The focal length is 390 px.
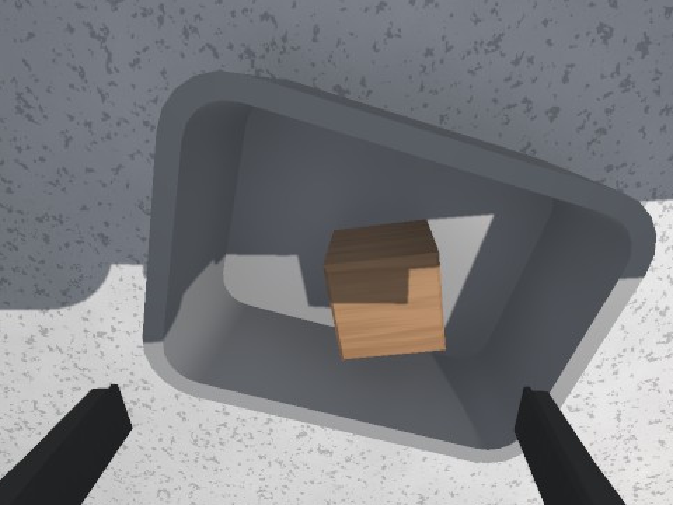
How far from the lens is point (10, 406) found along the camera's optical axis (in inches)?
9.46

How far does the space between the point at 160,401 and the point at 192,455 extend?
1.69 inches

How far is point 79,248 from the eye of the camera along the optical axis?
0.645ft

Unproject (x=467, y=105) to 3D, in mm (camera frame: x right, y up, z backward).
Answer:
(53, 58, -154)

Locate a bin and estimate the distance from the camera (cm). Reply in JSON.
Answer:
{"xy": [310, 183], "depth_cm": 17.0}

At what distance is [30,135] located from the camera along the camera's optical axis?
0.585ft

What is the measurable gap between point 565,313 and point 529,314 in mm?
25

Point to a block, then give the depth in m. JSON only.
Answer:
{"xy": [386, 289], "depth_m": 0.139}

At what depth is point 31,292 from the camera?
8.22 inches

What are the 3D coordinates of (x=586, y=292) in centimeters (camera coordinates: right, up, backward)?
(8.5, -1.4, -12.6)

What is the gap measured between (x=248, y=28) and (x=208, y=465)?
9.37 inches

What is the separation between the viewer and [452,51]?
14.8 centimetres

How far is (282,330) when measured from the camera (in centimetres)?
18.3

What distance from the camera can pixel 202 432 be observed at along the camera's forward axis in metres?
0.235

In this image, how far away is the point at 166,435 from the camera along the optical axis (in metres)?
0.239
